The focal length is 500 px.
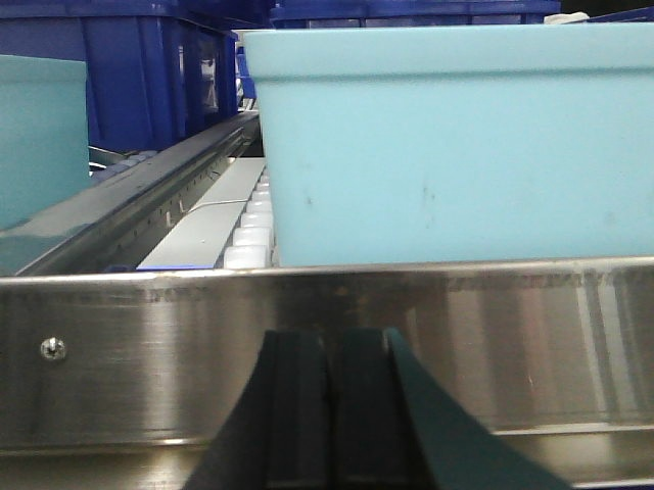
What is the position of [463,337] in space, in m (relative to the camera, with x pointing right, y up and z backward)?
(0.057, -0.046, -0.213)

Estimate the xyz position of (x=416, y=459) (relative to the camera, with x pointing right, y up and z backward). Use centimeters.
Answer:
(1.2, -3.2, -7.0)

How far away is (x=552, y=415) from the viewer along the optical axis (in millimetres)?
211

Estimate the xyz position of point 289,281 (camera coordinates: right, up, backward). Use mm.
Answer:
(-15, -22, -210)

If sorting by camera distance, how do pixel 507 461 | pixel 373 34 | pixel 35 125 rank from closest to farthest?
1. pixel 507 461
2. pixel 373 34
3. pixel 35 125

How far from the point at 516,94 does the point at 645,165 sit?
66 mm

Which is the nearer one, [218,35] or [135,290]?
[135,290]

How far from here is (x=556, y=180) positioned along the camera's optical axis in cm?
21.5

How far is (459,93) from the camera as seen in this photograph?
0.659 feet

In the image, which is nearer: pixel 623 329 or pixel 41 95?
pixel 623 329

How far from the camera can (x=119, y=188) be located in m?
0.337

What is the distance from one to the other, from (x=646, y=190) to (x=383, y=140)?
0.115m

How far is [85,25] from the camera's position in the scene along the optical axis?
56.9 centimetres

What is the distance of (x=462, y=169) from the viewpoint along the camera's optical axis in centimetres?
21.2

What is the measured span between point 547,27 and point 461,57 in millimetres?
33

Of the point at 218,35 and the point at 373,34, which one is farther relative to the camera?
the point at 218,35

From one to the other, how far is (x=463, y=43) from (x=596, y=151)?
2.92 inches

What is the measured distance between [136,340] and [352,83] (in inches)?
5.20

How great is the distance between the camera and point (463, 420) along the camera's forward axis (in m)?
0.077

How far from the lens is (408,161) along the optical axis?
21.0 cm

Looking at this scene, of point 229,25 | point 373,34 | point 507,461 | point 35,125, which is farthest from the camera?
point 229,25

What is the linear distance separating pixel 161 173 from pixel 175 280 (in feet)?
0.708

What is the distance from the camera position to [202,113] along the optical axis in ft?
2.329
